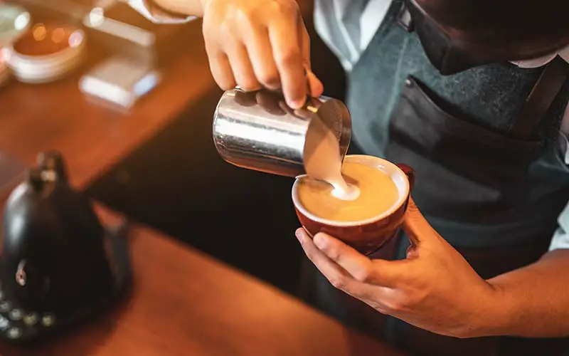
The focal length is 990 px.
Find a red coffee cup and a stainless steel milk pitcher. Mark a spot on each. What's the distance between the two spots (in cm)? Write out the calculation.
Red coffee cup: pixel (368, 227), depth ≈ 83.7 cm
Stainless steel milk pitcher: pixel (274, 130), depth ≈ 82.8 cm
Gap in the image plane ≈ 11.3 cm
Depth gap = 83.7 - 82.8 = 0.9 cm
Distance = √(gap in the image plane² + depth gap²) = √(11.3² + 0.9²) = 11.3 cm
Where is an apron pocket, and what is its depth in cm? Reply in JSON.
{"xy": [457, 158], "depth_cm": 104.8}
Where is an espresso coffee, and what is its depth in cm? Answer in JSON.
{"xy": [355, 208], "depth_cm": 88.4}
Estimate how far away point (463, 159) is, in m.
1.046
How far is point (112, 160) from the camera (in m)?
1.316
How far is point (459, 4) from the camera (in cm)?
73.6
